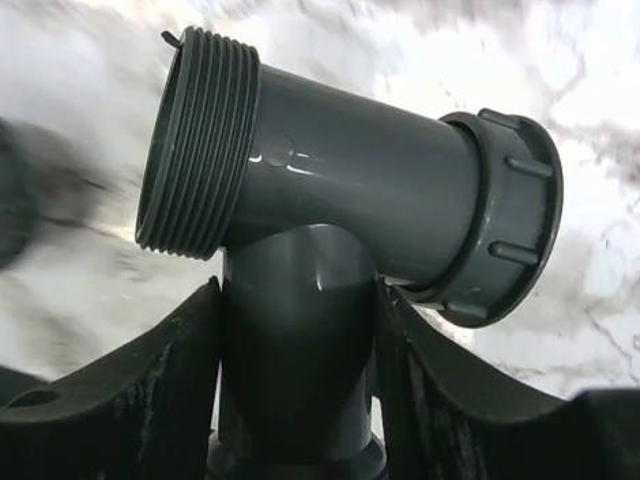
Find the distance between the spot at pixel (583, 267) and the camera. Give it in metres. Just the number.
0.268
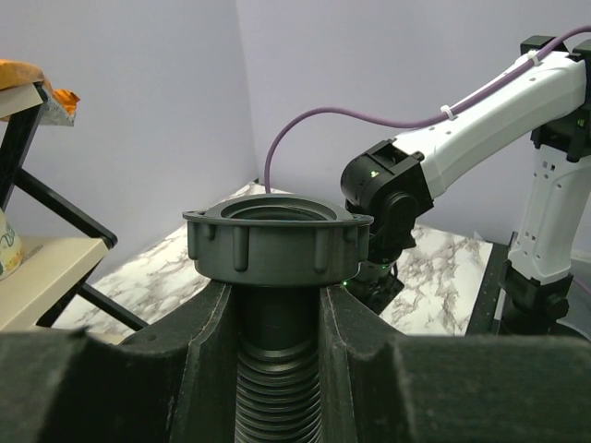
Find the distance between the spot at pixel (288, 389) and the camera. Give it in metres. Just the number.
0.124
